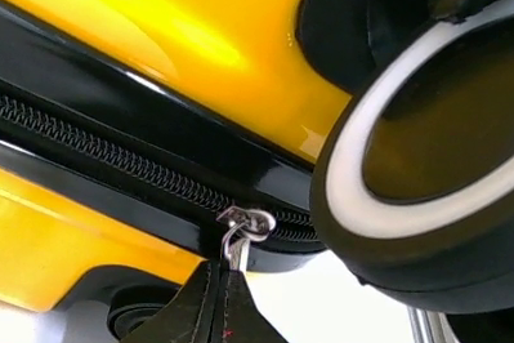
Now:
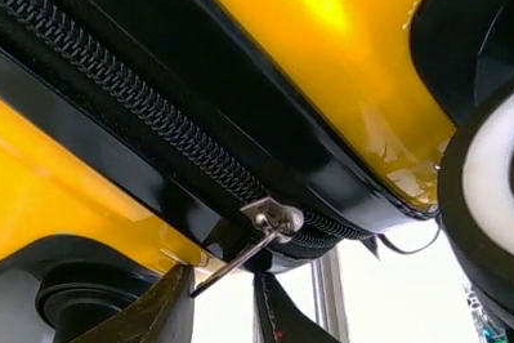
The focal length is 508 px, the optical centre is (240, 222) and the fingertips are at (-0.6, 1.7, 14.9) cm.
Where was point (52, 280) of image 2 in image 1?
[115, 305]
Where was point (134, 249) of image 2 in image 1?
[156, 267]
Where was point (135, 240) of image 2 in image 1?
[154, 260]
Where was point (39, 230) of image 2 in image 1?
[83, 265]
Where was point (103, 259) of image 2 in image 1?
[147, 282]
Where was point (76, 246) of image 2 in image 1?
[116, 273]
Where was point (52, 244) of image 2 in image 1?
[97, 274]
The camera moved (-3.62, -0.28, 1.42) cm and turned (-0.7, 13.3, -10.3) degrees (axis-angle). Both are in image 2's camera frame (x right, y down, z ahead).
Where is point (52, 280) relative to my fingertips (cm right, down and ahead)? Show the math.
In image 1: (115, 305)
Lens distortion: small
With the camera's turn undone = (115, 305) rotated by (0.7, -13.3, 10.3) degrees = (-33, 269)
Parallax in x = -33 − 52 = -85 px
Pixels from centre = -33 − 240 = -273 px
Depth = (focal length × move right − pixels from centre × move ahead) ÷ parallax = (508 × (-3.62) − (-273) × 1.42) ÷ (-85) = (-1838.96 − (-387.66)) ÷ (-85) = -1451.3 ÷ (-85) = 17.1 cm
Right of the camera = (x − centre x) × depth ÷ focal length = (52 − 240) × 17.1 ÷ 508 = -6.3 cm
Down from the camera = (y − centre y) × depth ÷ focal length = (280 − 222) × 17.1 ÷ 508 = 2.0 cm
Offset = (right, down, depth) − fingertips = (-6.3, 2.0, 17.1) − (-0.6, 1.7, 14.9) = (-5.7, 0.3, 2.2) cm
Would the fingertips close on that exact spot? no
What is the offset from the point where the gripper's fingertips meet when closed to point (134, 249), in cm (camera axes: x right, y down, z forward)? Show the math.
In image 1: (156, 267)
Lens distortion: small
With the camera's turn undone = (156, 267) rotated by (0.7, -13.3, 10.3) degrees = (22, 236)
Parallax in x = 22 − 134 = -112 px
Pixels from centre = 22 − 240 = -218 px
Depth = (focal length × move right − pixels from centre × move ahead) ÷ parallax = (508 × (-3.62) − (-218) × 1.42) ÷ (-112) = (-1838.96 − (-309.56)) ÷ (-112) = -1529.4 ÷ (-112) = 13.7 cm
Right of the camera = (x − centre x) × depth ÷ focal length = (134 − 240) × 13.7 ÷ 508 = -2.9 cm
Down from the camera = (y − centre y) × depth ÷ focal length = (249 − 222) × 13.7 ÷ 508 = 0.7 cm
Offset = (right, down, depth) − fingertips = (-2.9, 0.7, 13.7) − (-0.6, 1.7, 14.9) = (-2.3, -1.0, -1.2) cm
Would the fingertips close on that exact spot? maybe
